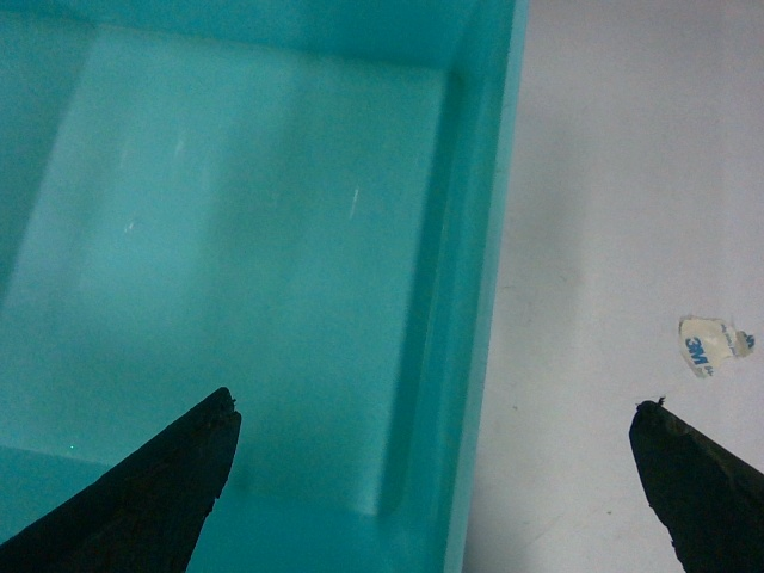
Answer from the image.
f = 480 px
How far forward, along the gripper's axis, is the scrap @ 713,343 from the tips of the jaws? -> 11 centimeters
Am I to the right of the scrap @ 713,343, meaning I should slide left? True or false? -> False
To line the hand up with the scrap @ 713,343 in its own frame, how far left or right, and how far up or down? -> 14 centimeters right / 6 centimeters down
